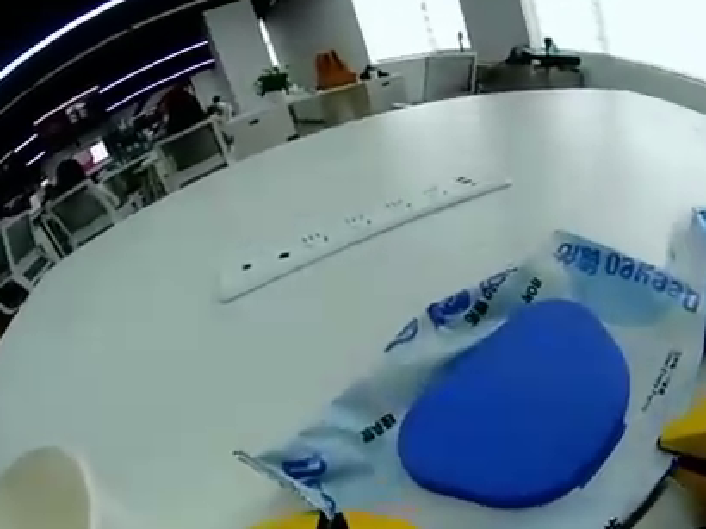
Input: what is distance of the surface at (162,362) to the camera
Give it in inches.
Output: 9.5
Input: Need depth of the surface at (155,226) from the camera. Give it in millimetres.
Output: 636
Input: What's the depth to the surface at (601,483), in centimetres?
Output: 8.8
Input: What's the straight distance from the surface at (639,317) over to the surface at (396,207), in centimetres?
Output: 24.6
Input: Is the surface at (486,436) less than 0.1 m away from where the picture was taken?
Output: no
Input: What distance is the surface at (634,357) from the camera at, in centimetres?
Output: 12.4
